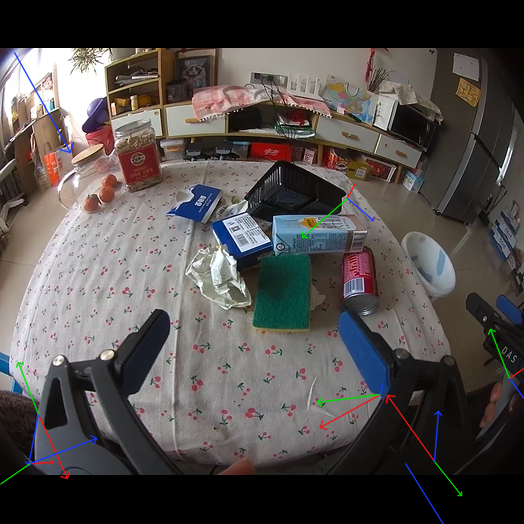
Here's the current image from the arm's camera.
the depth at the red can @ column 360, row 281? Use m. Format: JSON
{"value_m": 0.216}

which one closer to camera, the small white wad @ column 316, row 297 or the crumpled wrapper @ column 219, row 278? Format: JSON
{"value": "crumpled wrapper"}

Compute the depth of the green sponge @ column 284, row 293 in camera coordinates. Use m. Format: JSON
{"value_m": 0.211}

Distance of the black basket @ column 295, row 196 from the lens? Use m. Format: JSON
{"value_m": 0.232}

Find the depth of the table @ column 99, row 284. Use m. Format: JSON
{"value_m": 0.231}

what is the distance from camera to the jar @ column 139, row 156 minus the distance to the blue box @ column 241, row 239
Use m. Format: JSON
{"value_m": 0.074}

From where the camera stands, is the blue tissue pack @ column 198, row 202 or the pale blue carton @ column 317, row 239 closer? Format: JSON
{"value": "pale blue carton"}

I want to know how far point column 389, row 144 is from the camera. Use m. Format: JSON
{"value_m": 1.040}

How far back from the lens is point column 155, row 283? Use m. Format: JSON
{"value_m": 0.244}

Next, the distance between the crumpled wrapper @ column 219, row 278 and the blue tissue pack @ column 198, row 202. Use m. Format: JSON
{"value_m": 0.169}

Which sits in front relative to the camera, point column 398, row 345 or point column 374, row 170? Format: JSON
{"value": "point column 398, row 345"}

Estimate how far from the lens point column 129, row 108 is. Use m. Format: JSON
{"value_m": 0.853}

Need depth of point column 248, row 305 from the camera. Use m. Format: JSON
{"value_m": 0.241}

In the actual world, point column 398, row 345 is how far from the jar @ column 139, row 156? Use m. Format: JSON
{"value_m": 0.559}

